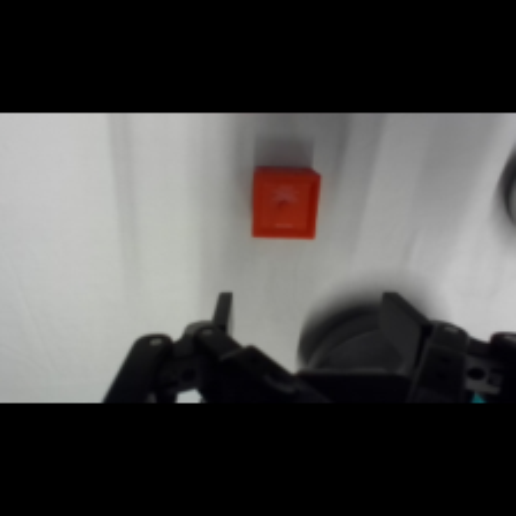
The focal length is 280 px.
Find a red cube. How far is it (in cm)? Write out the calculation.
Position in the image: (284, 203)
Opposite edges: (255, 201), (317, 204)
Apparent size = √((317 − 255)² + (204 − 201)²) = 62 px
Physical size ≈ 5.2 cm
Distance from the camera = focal length × physical size ÷ apparent size = 280 × 5.2 ÷ 62 = 23.5 cm
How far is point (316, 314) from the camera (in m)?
0.33
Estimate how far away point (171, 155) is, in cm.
27.0
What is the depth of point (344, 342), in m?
0.32
